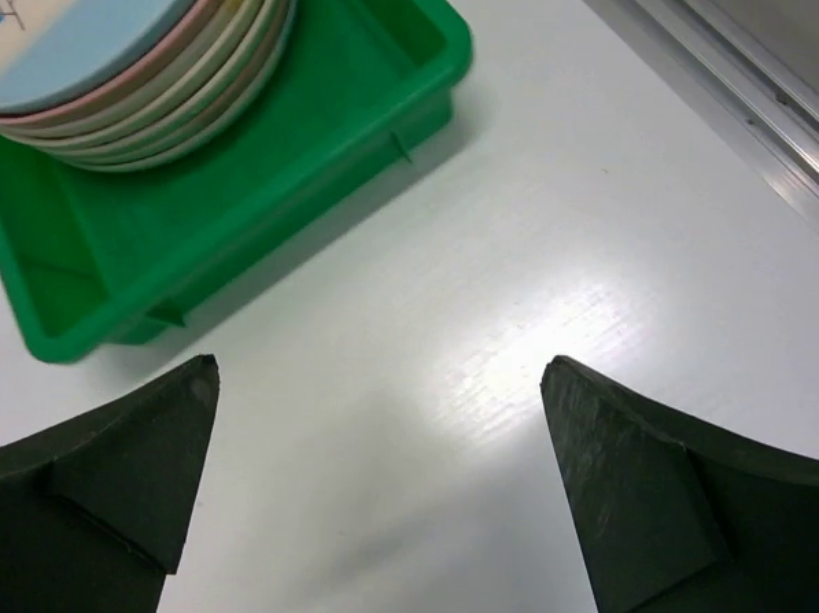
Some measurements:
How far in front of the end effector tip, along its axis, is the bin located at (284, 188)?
10.5 cm.
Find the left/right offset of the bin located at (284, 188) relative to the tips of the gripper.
Left by 4.2 cm.
